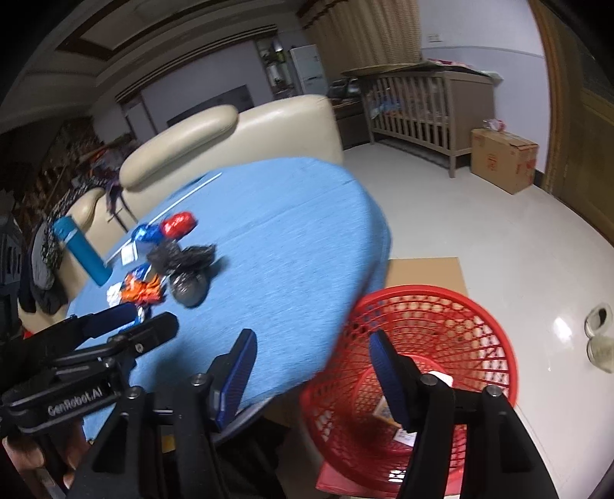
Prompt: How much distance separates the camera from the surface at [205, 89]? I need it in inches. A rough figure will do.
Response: 124 in

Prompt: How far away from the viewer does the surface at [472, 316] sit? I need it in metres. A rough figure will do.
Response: 0.24 m

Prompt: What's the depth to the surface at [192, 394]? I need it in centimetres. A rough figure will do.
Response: 7 cm

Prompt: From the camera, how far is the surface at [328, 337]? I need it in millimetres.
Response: 219 mm

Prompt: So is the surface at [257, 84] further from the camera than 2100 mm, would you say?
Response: yes

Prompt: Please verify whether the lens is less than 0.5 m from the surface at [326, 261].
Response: yes

